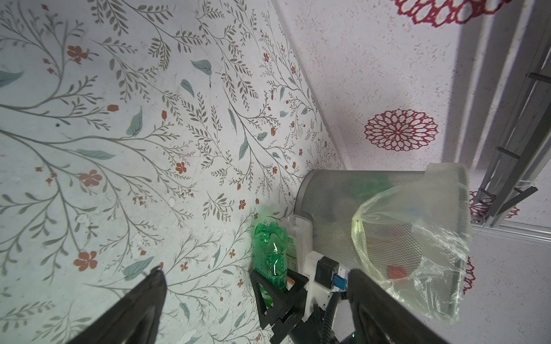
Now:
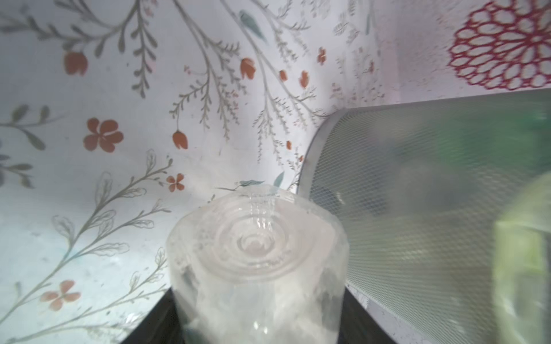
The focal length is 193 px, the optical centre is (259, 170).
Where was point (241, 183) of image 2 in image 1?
[273, 213]
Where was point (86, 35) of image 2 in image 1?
[240, 178]
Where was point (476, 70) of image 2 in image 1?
[379, 141]
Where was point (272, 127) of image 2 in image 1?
[283, 188]
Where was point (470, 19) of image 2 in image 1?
[369, 122]
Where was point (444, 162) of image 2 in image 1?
[347, 200]
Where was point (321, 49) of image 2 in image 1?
[300, 149]
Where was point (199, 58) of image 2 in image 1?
[262, 173]
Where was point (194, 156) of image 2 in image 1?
[260, 206]
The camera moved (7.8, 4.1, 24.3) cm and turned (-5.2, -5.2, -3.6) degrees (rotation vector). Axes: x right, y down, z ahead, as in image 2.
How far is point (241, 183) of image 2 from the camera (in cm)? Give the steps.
Match in image 1: (273, 213)
Lens distortion: small
With the camera's turn undone = (273, 213) rotated by (5.2, 5.2, 3.6) degrees = (288, 197)
Shift in x = 288 - 241 = 47 px
Pixels from centre = 288 - 259 = 29 px
Depth = (focal length * move right - pixels from centre * move ahead) / shift = (193 * 7.8 - 29 * 24.3) / 47 = (1505.4 - 704.7) / 47 = 800.7 / 47 = 17.0 cm
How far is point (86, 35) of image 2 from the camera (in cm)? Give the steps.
Match in image 1: (240, 178)
Lens distortion: small, but non-square pixels can throw off triangulation
Depth ≈ 9.0 cm
